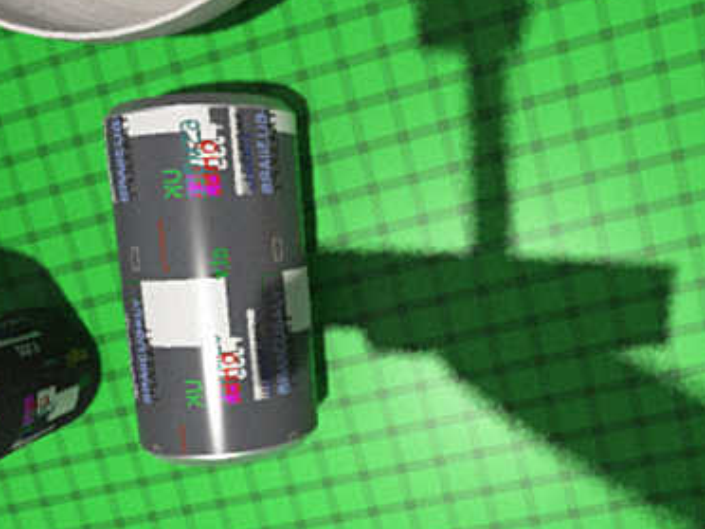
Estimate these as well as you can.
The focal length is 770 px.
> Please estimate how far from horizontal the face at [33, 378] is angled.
90°
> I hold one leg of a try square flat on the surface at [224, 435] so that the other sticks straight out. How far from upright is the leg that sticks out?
16°
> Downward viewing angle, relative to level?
79°
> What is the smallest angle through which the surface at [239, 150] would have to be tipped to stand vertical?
50°
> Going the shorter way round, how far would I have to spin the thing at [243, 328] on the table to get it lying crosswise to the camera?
86°
